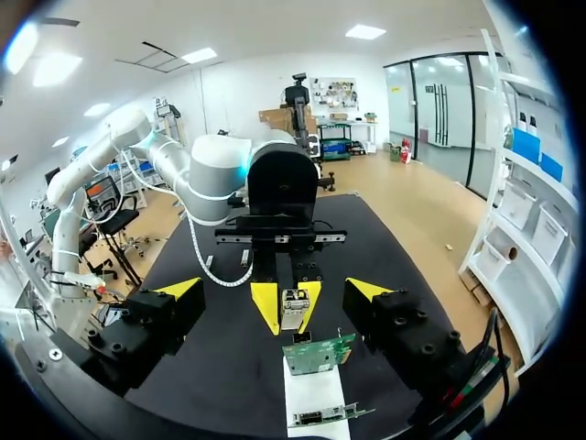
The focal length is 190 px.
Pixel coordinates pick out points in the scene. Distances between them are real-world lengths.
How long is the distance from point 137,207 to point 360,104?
5118 millimetres

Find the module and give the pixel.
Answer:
(294, 309)

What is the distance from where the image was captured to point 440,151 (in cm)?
264.7

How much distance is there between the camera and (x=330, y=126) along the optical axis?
348.3 cm

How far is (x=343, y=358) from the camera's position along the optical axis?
0.549 ft

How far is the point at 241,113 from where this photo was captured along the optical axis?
11.171 feet

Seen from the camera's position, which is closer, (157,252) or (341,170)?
(157,252)

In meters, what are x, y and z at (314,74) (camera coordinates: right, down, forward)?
(0.684, -2.854, 3.179)

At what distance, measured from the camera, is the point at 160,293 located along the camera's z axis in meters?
0.070

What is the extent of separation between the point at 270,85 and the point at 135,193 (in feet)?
12.248

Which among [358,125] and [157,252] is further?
[358,125]

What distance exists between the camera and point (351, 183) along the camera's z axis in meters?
2.576

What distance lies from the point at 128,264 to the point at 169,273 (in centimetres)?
113.8

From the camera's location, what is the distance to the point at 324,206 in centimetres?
62.5

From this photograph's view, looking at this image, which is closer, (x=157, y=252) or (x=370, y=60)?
(x=157, y=252)

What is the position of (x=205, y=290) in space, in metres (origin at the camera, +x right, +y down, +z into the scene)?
(-0.167, 0.168, 0.381)

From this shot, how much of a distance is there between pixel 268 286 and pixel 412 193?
262.2 cm

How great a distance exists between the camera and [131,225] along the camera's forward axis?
2.414 meters
